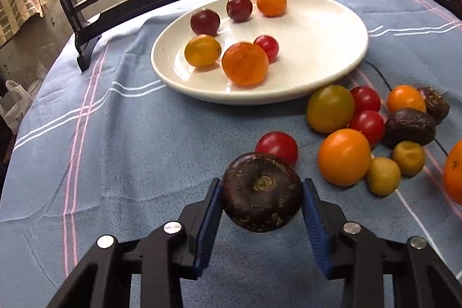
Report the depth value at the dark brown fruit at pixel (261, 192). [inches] ~4.2 in
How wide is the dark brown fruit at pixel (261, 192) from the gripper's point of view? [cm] ~4.0 cm
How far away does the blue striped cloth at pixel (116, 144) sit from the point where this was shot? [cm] ~18.4 cm
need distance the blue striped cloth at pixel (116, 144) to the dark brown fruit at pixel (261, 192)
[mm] ~157 mm
